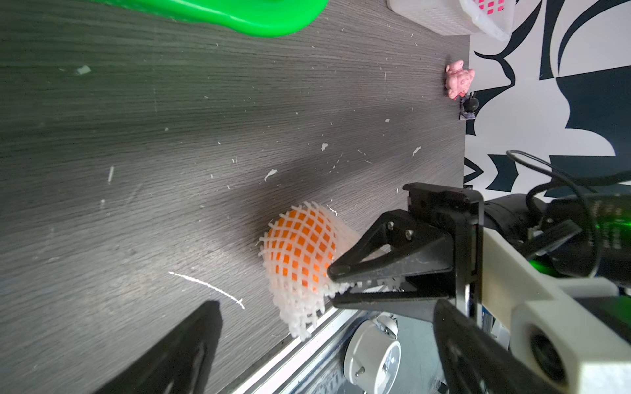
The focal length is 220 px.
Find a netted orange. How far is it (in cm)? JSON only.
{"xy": [300, 249], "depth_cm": 17.6}
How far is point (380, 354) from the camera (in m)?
0.291
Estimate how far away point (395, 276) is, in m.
0.142
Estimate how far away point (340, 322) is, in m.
0.313
